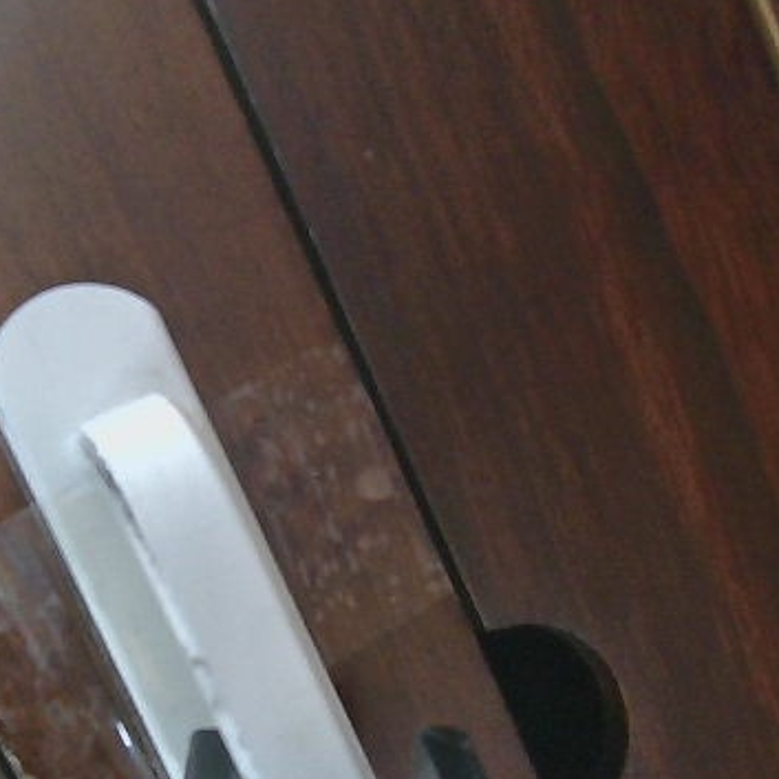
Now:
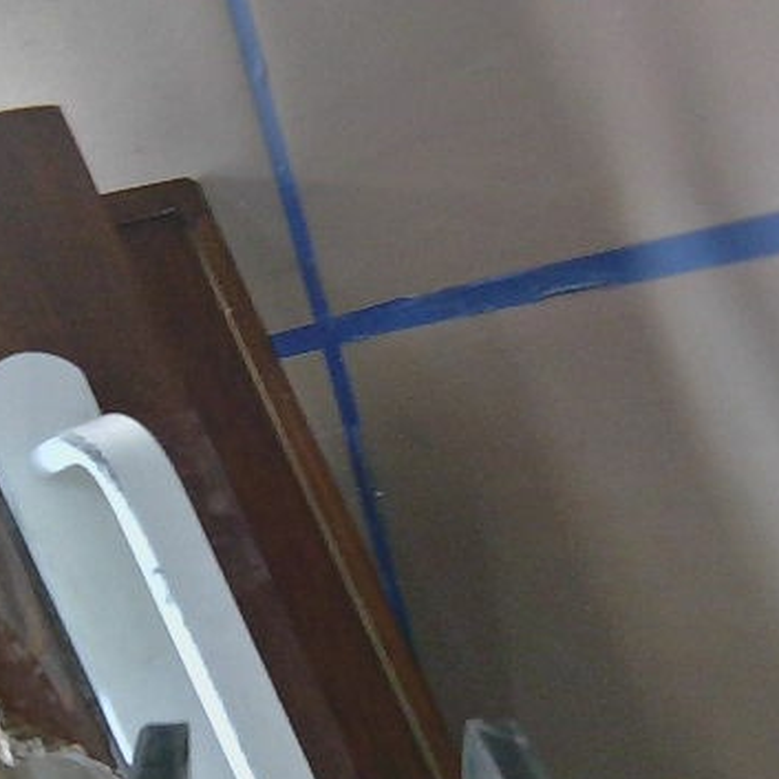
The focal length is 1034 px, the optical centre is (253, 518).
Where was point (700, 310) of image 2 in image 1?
out of view
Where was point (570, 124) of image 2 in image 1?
out of view
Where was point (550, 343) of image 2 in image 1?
out of view
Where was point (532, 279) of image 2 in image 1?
out of view
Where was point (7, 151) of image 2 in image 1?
out of view
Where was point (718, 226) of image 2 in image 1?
out of view
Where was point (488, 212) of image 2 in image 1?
out of view
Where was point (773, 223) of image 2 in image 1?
out of view
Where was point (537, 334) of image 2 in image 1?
out of view
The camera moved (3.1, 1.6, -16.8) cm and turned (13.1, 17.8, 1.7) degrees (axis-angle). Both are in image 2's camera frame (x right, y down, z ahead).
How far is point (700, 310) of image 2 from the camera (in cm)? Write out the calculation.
Match in image 1: out of view, so can't triangulate
Depth ≈ 26.2 cm
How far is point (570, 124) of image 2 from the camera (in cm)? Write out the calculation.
Match in image 1: out of view, so can't triangulate
Depth ≈ 27.0 cm
